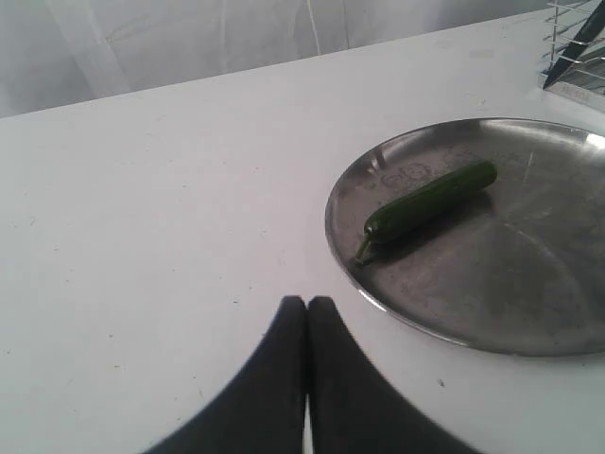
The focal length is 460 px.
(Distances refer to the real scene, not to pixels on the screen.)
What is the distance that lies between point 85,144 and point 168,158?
123 millimetres

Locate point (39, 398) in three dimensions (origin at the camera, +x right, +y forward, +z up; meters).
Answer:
(-0.142, 0.255, -0.105)

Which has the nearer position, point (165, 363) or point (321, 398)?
point (321, 398)

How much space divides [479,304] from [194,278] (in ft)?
0.59

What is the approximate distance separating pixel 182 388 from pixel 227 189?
0.19 m

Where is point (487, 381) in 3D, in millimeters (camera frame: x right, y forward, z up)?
(89, 224, -84)

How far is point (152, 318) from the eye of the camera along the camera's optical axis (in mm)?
291

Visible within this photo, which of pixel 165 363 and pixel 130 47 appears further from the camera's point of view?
pixel 130 47

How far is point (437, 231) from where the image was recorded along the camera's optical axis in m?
0.32

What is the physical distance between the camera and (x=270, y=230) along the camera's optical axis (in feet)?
1.13

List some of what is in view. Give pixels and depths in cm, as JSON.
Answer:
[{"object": "vegetable", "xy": [427, 200], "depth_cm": 30.9}, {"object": "plate", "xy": [492, 294], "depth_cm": 26.6}]

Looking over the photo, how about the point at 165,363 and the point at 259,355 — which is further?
the point at 165,363

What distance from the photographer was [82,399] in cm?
25.1

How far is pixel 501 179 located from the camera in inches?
13.81

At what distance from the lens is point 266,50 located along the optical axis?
26.65 inches

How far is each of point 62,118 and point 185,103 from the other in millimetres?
163

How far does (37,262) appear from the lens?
0.36 metres

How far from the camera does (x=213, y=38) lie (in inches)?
25.75
